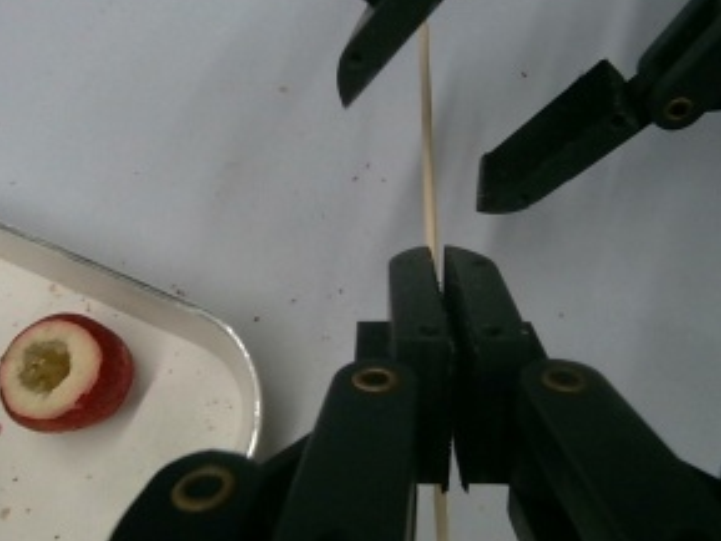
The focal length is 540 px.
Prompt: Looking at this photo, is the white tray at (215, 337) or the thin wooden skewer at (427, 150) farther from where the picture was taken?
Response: the thin wooden skewer

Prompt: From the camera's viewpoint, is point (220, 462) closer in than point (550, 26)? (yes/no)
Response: yes

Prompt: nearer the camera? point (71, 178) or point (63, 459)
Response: point (63, 459)

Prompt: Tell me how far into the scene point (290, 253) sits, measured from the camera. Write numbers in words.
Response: seventeen centimetres

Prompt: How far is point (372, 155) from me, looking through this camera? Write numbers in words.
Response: eighteen centimetres

